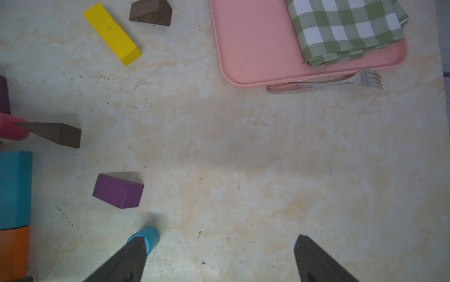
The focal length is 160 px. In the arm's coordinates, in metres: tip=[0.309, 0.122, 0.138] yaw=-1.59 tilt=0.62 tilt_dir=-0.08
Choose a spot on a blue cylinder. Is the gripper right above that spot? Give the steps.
Blue cylinder: pixel (149, 232)
Spot straight below the gripper: (218, 203)
Offset right in the picture ≈ -0.087 m
Offset up in the picture ≈ -0.031 m
Picture right, in the arm's axes = (cos(yaw), sin(yaw)) = (cos(-1.59), sin(-1.59)) = (-0.019, -1.000)
Picture up, in the arm's axes = (-sin(yaw), cos(yaw)) = (1.000, -0.019)
Move = offset right × picture right + offset up × picture up = -0.087 × (-0.019, -1.000) + (-0.031) × (1.000, -0.019) = (-0.029, 0.088) m
New position = tip + move = (0.309, 0.122) + (-0.029, 0.088) = (0.280, 0.210) m
Distance to move = √((-0.029)² + 0.088²) = 0.093 m
Lined up (within 0.02 m)? 0.093 ≥ 0.02, so no
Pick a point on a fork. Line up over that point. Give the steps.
Fork: pixel (368, 78)
Spot straight below the gripper: (218, 203)
Offset right in the picture ≈ 0.228 m
Offset up in the picture ≈ 0.176 m
Picture right, in the arm's axes = (cos(yaw), sin(yaw)) = (cos(-1.59), sin(-1.59)) = (-0.019, -1.000)
Picture up, in the arm's axes = (-sin(yaw), cos(yaw)) = (1.000, -0.019)
Move = offset right × picture right + offset up × picture up = 0.228 × (-0.019, -1.000) + 0.176 × (1.000, -0.019) = (0.172, -0.231) m
New position = tip + move = (0.309, 0.122) + (0.172, -0.231) = (0.481, -0.109) m
Distance to move = √(0.172² + (-0.231)²) = 0.288 m
Lined up already (within 0.02 m)? 0.288 ≥ 0.02, so no
